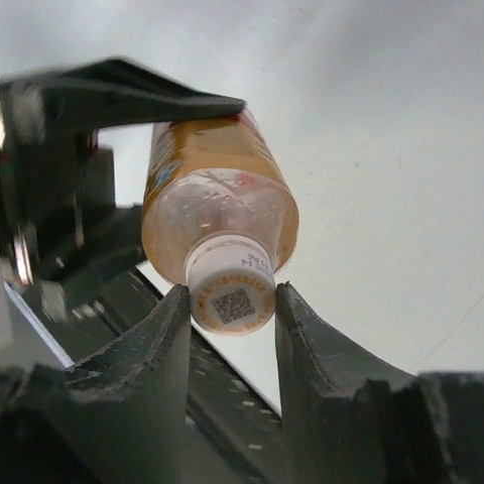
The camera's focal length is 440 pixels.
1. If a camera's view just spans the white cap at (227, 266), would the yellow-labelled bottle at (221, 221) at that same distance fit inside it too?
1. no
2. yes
1.
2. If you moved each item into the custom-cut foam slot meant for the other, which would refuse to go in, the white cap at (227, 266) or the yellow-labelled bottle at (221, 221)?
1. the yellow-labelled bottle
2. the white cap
1.
